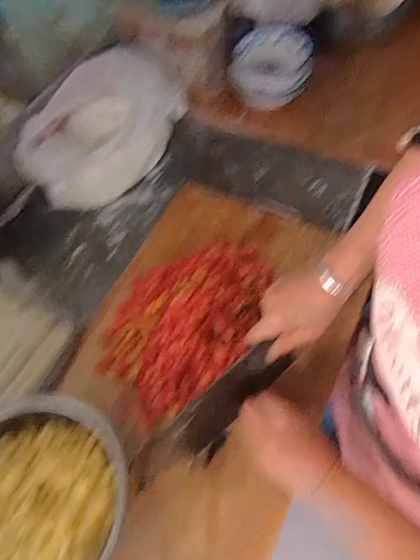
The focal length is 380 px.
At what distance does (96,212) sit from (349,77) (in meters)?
0.60

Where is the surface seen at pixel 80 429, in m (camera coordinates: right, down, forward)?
(-0.159, 0.183, 0.459)

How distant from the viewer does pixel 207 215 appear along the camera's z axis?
67.5cm

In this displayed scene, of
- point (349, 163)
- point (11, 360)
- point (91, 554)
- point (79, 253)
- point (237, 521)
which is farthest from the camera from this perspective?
point (349, 163)

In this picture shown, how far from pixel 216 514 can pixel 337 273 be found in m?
0.32

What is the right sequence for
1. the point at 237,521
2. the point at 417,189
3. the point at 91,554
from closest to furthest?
the point at 417,189
the point at 91,554
the point at 237,521

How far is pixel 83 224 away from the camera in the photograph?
2.220 ft

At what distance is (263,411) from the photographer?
416 millimetres

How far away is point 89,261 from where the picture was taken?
25.76 inches

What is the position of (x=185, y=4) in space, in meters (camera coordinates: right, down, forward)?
(-0.048, -0.538, 0.735)

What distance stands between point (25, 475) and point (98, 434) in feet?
0.29

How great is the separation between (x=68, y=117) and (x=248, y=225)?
0.39 m

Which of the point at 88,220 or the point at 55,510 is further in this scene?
the point at 88,220

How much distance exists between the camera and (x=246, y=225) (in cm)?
67.5

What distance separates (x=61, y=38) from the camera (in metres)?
0.89

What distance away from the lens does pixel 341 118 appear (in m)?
0.82

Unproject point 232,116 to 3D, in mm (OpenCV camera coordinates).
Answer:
(46, -332, 764)

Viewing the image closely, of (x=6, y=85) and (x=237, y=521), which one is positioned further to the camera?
(x=6, y=85)

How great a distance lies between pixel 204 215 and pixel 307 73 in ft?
1.15

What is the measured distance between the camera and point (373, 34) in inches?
31.29

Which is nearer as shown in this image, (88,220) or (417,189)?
(417,189)

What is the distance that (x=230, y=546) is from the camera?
0.43 metres

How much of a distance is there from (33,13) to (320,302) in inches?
34.92
